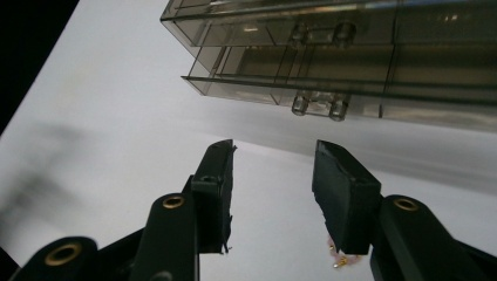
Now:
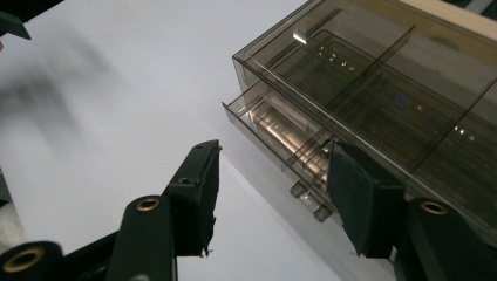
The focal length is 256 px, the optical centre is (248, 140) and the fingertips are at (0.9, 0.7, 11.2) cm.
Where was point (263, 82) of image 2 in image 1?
[215, 26]
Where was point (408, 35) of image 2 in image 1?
out of view
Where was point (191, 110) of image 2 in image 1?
[169, 118]
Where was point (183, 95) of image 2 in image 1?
[155, 110]
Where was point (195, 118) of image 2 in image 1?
[177, 122]
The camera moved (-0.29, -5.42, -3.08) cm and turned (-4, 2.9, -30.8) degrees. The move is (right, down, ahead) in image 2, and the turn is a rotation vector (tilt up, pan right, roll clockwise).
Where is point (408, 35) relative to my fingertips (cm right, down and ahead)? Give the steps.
Same point in image 1: out of view, so can't triangulate
Depth ≈ 21.2 cm
Right of the camera ≈ 13.4 cm
Down from the camera ≈ -8.8 cm
From the fingertips = (right, down, depth) − fingertips = (13.4, -8.8, 21.2) − (0.9, 0.7, 11.2) = (12.5, -9.5, 10.0) cm
Would closing now pinch that exact spot? no
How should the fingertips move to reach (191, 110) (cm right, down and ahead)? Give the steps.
Same point in image 1: (169, 118)
Lens distortion: small
Without the rotation = (169, 118) rotated by (4, -2.9, 30.8) degrees = (182, 58)
Parallax in y = 58 − 110 = -52 px
Pixels from centre = 58 − 140 = -82 px
Depth = (focal length × move down − pixels from centre × move ahead) / parallax = (256 × (-5.42) − (-82) × (-3.08)) / (-52) = (-1387.52 − 252.56) / (-52) = -1640.08 / (-52) = 31.5 cm
Right of the camera = (x − centre x) × depth / focal length = (191 − 248) × 31.5 / 256 = -7.0 cm
Down from the camera = (y − centre y) × depth / focal length = (110 − 140) × 31.5 / 256 = -3.7 cm
From the fingertips = (right, down, depth) − fingertips = (-7.0, -3.7, 31.5) − (0.9, 0.7, 11.2) = (-7.9, -4.4, 20.3) cm
Would closing now pinch that exact spot? no
